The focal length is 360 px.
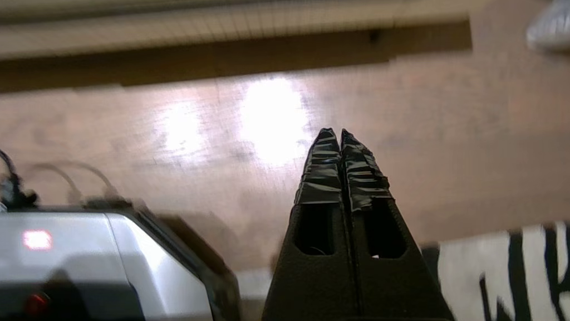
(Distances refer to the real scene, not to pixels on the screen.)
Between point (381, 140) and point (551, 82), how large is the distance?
1.333 ft

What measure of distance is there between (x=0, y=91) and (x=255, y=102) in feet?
1.713

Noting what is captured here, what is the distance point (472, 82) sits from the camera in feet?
2.510

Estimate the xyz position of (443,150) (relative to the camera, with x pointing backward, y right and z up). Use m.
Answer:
(-0.763, 0.344, 0.021)

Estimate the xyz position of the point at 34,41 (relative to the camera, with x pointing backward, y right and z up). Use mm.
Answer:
(-593, -397, 188)

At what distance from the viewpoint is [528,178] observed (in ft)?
2.480

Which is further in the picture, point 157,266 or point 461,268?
point 461,268

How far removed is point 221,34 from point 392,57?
0.362 metres

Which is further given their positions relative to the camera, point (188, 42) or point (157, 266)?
point (188, 42)

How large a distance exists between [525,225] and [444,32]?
0.455 m

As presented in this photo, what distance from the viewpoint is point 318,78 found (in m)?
0.768

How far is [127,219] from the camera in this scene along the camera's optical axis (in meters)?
0.511

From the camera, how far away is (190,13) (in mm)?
528

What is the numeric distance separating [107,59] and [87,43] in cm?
15.2

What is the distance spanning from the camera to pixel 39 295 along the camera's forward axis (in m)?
0.517

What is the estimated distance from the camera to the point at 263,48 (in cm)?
76.9

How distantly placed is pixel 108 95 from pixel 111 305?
1.448 ft

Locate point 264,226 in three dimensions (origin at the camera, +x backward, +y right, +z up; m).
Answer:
(-0.763, -0.041, -0.139)

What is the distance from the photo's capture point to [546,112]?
2.504 feet

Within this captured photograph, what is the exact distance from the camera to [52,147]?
770 millimetres

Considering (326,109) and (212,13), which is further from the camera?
(326,109)
